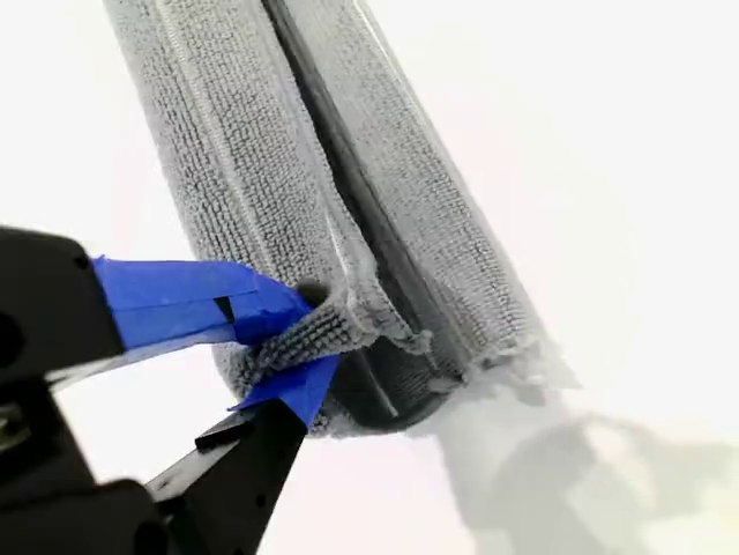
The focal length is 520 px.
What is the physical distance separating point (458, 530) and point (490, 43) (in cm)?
15.2

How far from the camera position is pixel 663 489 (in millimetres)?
134

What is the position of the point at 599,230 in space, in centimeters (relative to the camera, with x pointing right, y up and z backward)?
(5.9, 1.2, -13.8)

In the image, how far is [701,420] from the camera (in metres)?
0.13

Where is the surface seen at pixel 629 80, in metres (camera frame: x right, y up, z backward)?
(0.062, 0.047, -0.127)

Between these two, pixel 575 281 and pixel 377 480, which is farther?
pixel 377 480

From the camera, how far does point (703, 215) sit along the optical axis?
12.1 cm

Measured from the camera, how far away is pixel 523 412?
158 mm

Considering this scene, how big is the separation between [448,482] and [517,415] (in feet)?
0.12

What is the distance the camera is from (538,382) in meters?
0.15

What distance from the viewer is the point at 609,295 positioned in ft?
0.45

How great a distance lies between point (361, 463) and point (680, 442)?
4.23 inches

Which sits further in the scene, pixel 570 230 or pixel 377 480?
pixel 377 480

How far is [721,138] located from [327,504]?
17.9 cm

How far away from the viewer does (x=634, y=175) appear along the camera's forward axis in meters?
0.13

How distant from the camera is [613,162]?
13.3cm

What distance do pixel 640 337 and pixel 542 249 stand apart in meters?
0.03

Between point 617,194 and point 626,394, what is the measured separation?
5.2cm

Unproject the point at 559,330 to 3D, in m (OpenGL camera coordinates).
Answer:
(0.053, -0.015, -0.148)

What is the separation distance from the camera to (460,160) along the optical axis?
0.525 ft
